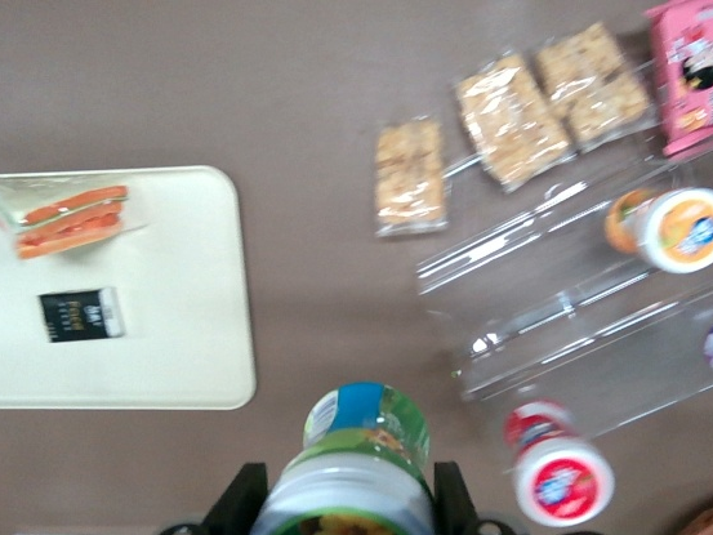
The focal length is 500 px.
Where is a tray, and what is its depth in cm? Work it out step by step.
Pixel: (172, 347)
Edges: (111, 170), (111, 409)
Span in pixels = 409 - 170 = 239 px
Physical span ≈ 27.3 cm
Distance from the camera = focal length × physical span / span in pixels = 500 × 27.3 / 239 = 57.1 cm
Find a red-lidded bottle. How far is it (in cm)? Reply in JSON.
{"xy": [561, 475], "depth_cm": 31.0}
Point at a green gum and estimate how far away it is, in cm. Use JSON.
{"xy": [353, 496], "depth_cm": 12.3}
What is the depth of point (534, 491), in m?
0.314
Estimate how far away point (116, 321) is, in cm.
54.6
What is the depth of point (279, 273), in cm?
53.2
